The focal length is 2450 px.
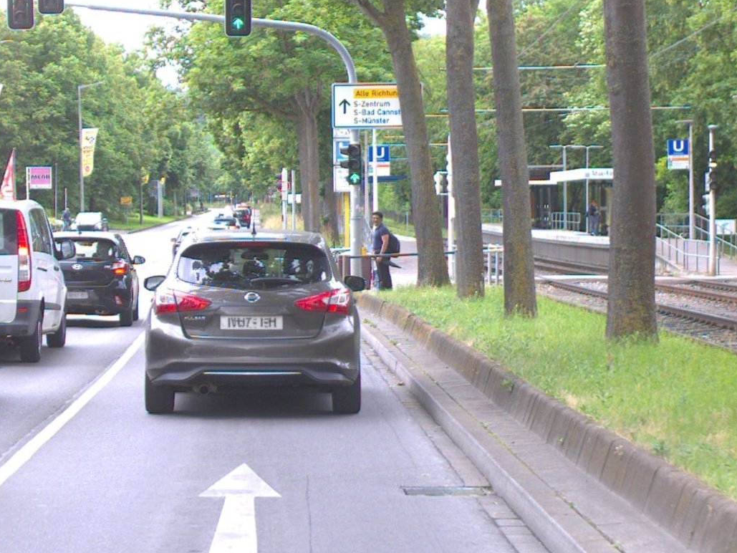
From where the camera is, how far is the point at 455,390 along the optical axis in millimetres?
21392

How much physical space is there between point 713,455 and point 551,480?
2244 mm

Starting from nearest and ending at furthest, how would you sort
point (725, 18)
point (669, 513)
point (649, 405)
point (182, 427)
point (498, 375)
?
point (669, 513)
point (649, 405)
point (182, 427)
point (498, 375)
point (725, 18)

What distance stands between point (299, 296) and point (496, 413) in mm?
1805

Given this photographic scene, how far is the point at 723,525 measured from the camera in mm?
10230

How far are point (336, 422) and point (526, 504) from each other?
589 centimetres

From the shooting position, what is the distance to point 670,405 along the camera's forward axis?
14669 millimetres

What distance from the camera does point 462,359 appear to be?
81.9ft

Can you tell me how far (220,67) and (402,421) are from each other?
2170 inches

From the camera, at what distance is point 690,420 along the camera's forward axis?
13.5 metres

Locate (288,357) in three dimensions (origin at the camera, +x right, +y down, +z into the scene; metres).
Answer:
(-0.62, 0.62, 18.89)

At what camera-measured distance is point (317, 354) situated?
18.9 m

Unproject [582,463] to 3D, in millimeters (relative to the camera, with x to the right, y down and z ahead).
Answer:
(1270, 1098, 14593)

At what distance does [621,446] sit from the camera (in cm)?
1346

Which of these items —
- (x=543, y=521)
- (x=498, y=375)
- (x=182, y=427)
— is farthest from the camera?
(x=498, y=375)

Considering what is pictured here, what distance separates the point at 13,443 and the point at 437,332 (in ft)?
42.6

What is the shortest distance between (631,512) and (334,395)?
26.0ft

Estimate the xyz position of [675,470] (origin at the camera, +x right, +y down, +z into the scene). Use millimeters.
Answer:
(1461, 921, 11726)

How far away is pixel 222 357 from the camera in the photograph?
18900 mm

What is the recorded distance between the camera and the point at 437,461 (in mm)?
16240

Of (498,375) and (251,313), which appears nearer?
(251,313)

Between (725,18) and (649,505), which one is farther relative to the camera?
(725,18)
